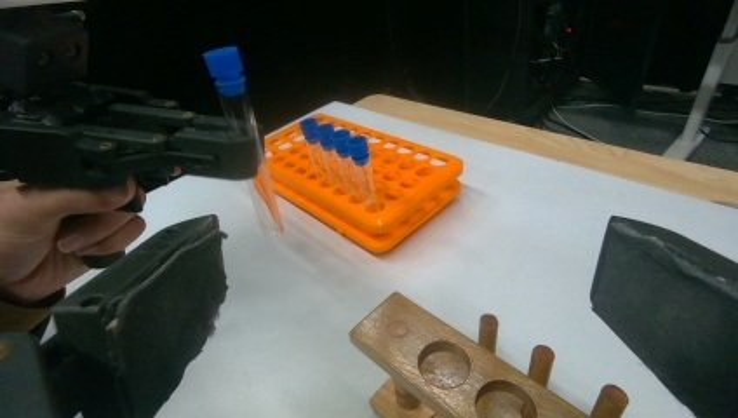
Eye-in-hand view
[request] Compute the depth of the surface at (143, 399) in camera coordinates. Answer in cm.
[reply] 6.2cm.
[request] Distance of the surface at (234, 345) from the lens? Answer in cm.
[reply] 29.5cm.
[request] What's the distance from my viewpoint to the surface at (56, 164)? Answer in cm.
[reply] 17.8cm.
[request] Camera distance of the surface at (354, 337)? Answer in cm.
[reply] 18.5cm.
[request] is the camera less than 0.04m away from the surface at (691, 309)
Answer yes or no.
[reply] No.
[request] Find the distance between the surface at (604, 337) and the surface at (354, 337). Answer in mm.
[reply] 181mm.
